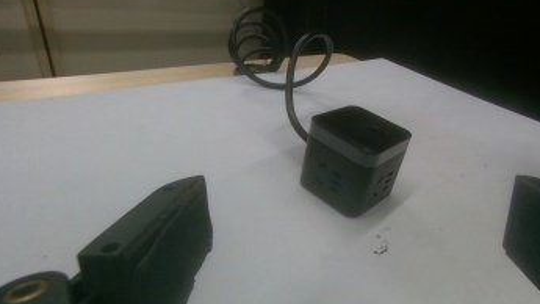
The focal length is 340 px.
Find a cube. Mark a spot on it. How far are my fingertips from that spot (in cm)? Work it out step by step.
Where the fingertips would meet: pixel (351, 192), depth ≈ 11.4 cm
Cube: pixel (352, 159), depth ≈ 22.5 cm
Forward = object depth - fingertip depth = 22.5 - 11.4 = 11.1 cm
Right of the fingertips ≈ 1.0 cm
Down from the fingertips ≈ -1.4 cm
Total distance = √(forward² + right² + down²) = √(11.1² + 1.0² + (-1.4)²) = 11.2 cm
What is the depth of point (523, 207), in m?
0.09
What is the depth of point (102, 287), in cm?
5.5
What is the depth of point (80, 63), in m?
1.25
